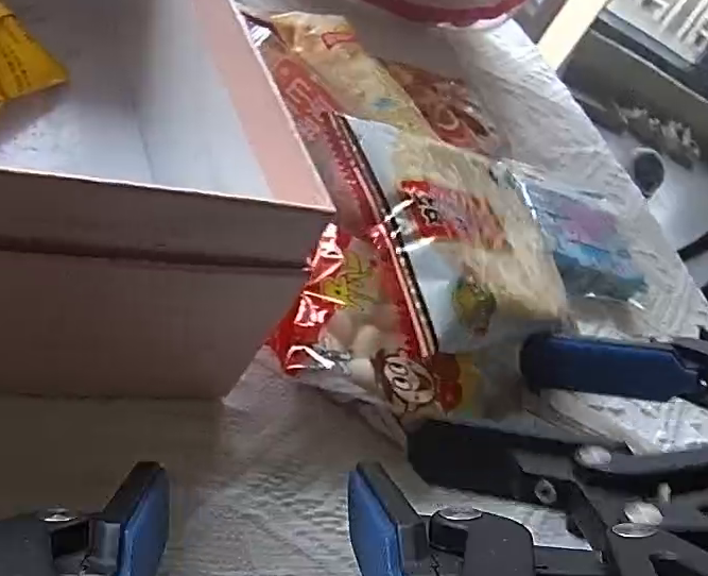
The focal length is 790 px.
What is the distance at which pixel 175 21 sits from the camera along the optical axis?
239 millimetres

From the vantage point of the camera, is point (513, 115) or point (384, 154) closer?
point (384, 154)

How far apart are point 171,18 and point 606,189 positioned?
0.933ft

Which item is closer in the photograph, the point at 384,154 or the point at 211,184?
the point at 211,184

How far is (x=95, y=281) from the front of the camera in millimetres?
148

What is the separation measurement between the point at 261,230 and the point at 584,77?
137.2cm

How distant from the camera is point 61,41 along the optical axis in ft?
0.88

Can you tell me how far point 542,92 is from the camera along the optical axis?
1.617 ft

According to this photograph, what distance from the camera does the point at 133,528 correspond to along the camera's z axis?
10.6 cm

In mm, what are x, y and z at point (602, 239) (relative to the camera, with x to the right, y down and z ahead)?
(114, -22, 352)

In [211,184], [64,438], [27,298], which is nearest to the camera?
[27,298]

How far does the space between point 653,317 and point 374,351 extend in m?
0.20

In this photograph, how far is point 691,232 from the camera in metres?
1.12

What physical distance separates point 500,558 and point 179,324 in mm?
98

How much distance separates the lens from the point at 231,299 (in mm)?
170

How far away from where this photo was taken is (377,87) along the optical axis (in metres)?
0.32

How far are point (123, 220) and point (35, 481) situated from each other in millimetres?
64

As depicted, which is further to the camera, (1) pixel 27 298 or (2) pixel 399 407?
(2) pixel 399 407

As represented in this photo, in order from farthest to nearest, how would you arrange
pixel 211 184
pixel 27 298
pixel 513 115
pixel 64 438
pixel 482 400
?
pixel 513 115, pixel 482 400, pixel 211 184, pixel 64 438, pixel 27 298

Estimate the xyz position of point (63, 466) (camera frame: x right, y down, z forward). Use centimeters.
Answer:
(-6.4, 4.0, 16.7)

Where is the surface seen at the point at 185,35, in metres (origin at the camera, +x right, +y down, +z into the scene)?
(-0.051, -0.078, 0.232)

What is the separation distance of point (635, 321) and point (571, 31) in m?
1.34

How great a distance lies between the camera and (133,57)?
0.889ft
